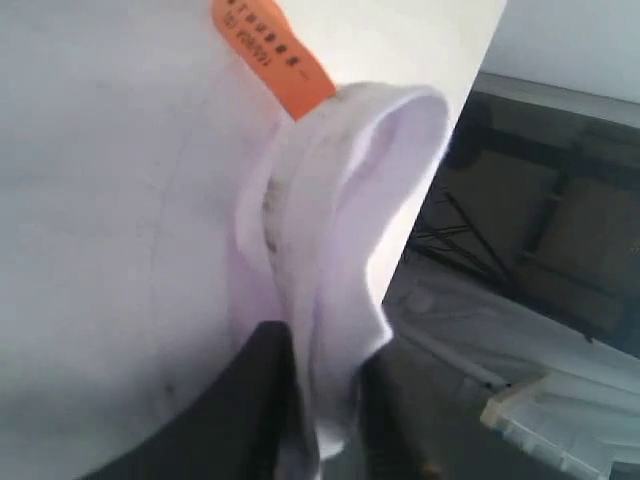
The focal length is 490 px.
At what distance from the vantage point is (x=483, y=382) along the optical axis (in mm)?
1671

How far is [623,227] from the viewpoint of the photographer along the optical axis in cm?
219.2

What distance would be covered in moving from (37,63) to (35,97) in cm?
1.2

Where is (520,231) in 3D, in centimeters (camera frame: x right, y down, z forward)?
(100.5, 5.4, 246.0)

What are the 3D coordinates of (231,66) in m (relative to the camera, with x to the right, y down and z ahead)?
(-0.043, -0.076, 0.245)

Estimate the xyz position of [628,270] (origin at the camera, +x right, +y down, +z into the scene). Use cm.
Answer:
(133.3, 21.4, 213.8)

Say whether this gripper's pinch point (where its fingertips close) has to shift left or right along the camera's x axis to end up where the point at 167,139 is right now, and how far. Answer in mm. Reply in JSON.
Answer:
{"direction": "left", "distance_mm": 73}

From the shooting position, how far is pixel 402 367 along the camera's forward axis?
92mm

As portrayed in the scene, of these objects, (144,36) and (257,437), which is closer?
(257,437)

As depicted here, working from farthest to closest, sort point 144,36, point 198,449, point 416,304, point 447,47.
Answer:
point 416,304
point 447,47
point 144,36
point 198,449

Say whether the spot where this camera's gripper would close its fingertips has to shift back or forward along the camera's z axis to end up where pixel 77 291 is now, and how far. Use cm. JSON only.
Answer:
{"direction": "forward", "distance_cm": 10.7}

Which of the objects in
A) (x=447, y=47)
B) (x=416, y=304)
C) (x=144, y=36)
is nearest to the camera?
(x=144, y=36)

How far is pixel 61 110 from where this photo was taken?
0.637 ft

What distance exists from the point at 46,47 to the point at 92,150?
0.142 feet

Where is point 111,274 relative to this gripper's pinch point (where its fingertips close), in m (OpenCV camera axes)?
(-0.100, -0.008, 0.117)

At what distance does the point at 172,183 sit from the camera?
0.244 m

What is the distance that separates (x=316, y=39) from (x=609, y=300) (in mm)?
2296

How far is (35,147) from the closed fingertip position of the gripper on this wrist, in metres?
0.146

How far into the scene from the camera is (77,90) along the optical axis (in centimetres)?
19.6

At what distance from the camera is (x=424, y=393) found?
0.084 m

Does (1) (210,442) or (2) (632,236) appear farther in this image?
(2) (632,236)

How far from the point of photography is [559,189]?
2.353 m

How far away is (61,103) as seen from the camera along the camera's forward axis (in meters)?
0.193

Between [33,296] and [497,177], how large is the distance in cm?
239.5

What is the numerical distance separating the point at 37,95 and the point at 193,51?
7.0 cm

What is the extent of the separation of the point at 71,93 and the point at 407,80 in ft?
0.814

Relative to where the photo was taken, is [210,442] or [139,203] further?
[139,203]
